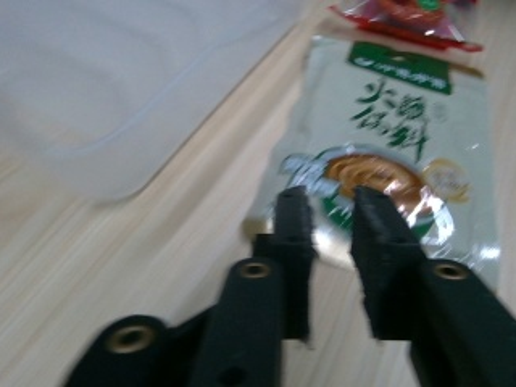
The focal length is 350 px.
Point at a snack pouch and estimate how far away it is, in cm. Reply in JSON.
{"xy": [386, 133], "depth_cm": 20.6}
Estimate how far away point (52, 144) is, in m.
0.19
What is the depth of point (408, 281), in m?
0.08
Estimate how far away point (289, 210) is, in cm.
9.5
